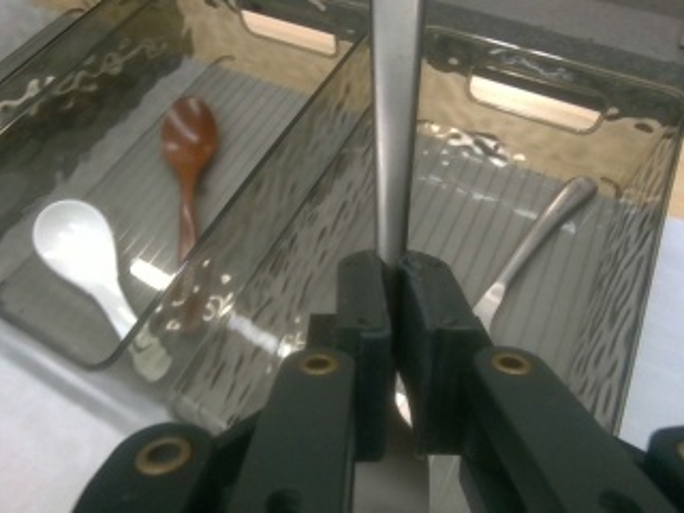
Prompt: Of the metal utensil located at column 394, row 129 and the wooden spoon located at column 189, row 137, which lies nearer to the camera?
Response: The metal utensil

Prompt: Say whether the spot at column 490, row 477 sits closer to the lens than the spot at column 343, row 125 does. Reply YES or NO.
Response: YES

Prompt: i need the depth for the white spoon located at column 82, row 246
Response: 0.287 m

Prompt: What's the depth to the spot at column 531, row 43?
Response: 1.351 m

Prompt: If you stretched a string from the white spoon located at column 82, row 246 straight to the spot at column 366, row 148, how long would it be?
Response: 0.184 m

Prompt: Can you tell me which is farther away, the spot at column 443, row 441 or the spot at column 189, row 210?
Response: The spot at column 189, row 210

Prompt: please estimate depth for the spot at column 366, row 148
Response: 0.271 m

